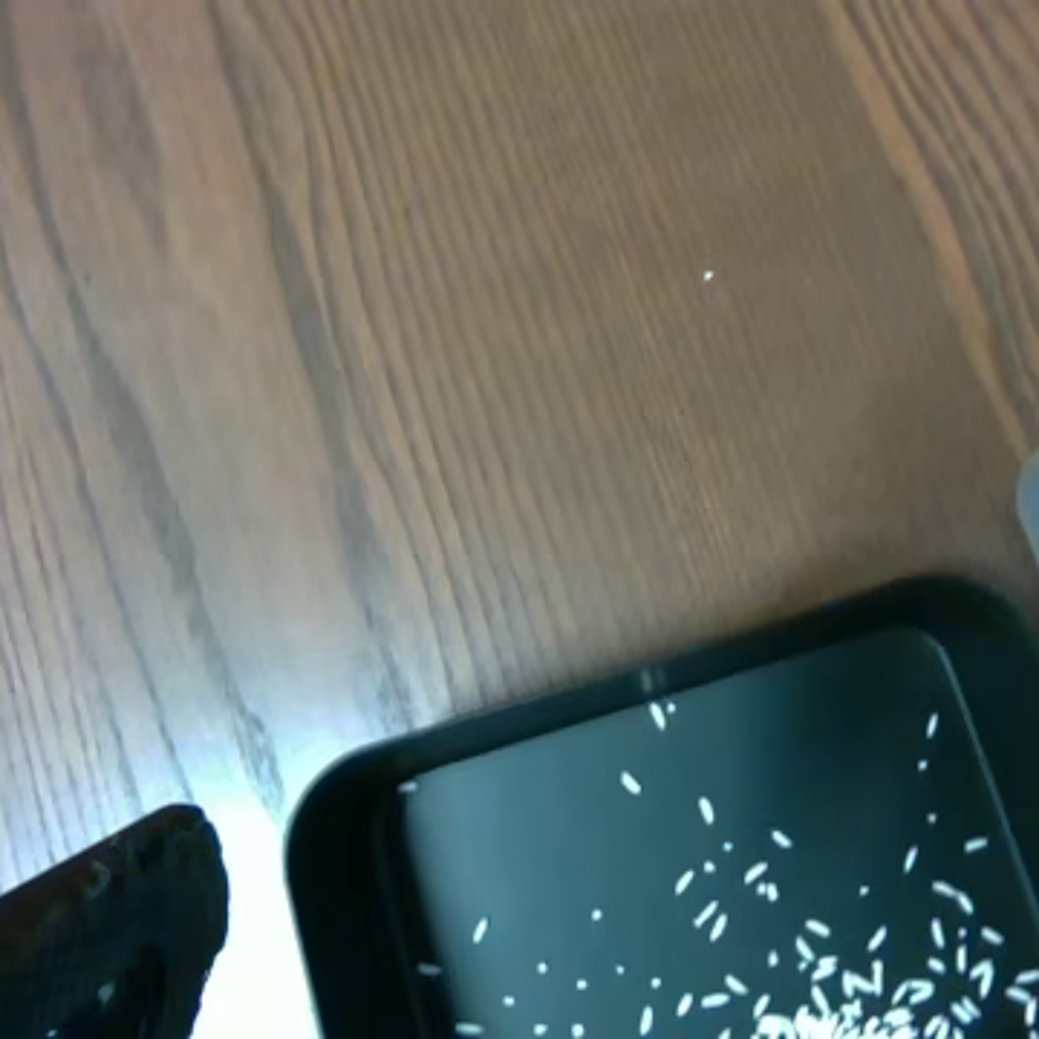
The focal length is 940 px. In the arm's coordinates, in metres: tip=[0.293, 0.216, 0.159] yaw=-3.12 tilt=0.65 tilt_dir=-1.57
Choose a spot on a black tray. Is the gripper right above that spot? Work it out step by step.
Black tray: pixel (477, 823)
Spot straight below the gripper: (629, 763)
Error right in the picture: about -0.041 m
Error up in the picture: about -0.017 m
Picture right, in the arm's axes = (cos(yaw), sin(yaw)) = (cos(-3.12), sin(-3.12)) = (-1.000, -0.022)
Picture up, in the arm's axes = (-sin(yaw), cos(yaw)) = (0.022, -1.000)
Move = error right * picture right + error up * picture up = -0.041 * (-1.000, -0.022) + (-0.017) * (0.022, -1.000) = (0.041, 0.018) m
Goal = tip + move = (0.293, 0.216) + (0.041, 0.018) = (0.334, 0.234) m
Distance to move = sqrt(0.041^2 + 0.018^2) = 0.045 m
Lined up (within 0.02 m)? 0.045 >= 0.02, so no
